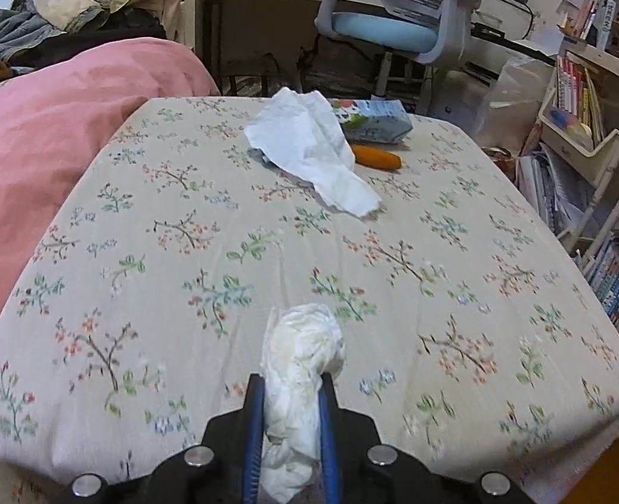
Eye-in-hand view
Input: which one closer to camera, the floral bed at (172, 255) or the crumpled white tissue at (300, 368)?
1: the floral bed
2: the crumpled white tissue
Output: 2: the crumpled white tissue
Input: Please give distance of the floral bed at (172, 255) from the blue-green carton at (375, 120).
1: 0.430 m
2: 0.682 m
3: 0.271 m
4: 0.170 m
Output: 3: 0.271 m
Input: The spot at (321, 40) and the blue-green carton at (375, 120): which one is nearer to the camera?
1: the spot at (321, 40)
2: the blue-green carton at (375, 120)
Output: 2: the blue-green carton at (375, 120)
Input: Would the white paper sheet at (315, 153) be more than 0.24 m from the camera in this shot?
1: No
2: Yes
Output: 2: Yes
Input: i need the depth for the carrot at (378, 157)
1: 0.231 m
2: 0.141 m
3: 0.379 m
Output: 3: 0.379 m
